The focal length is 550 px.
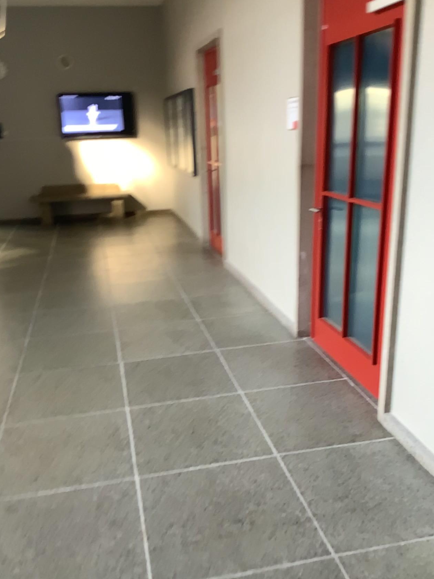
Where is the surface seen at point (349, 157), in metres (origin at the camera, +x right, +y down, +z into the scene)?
(0.93, -0.92, 3.88)

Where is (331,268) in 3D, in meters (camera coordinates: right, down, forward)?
(0.83, -0.15, 4.00)

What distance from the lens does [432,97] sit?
229cm

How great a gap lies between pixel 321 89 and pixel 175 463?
2387 millimetres

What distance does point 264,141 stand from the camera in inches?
176

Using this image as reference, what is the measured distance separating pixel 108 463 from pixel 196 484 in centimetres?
48

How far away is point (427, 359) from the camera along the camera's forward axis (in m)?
2.49

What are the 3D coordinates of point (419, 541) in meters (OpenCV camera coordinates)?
(0.79, 0.98, 2.12)

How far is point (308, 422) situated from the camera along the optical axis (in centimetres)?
298

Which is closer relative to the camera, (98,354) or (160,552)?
(160,552)

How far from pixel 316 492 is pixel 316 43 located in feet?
8.58

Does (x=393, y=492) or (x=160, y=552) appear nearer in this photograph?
(x=160, y=552)

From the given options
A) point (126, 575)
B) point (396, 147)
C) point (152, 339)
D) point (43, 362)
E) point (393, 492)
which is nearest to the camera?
point (126, 575)

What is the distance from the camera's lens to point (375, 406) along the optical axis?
121 inches

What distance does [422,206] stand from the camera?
2.43 m

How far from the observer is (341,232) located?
408 cm

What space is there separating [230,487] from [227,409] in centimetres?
70

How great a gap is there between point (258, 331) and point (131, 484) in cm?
201

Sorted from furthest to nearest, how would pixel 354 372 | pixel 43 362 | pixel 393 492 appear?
pixel 43 362, pixel 354 372, pixel 393 492

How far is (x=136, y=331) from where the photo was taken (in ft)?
14.5

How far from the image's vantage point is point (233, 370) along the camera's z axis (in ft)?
12.0

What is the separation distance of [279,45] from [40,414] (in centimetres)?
300

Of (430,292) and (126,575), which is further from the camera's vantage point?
(430,292)
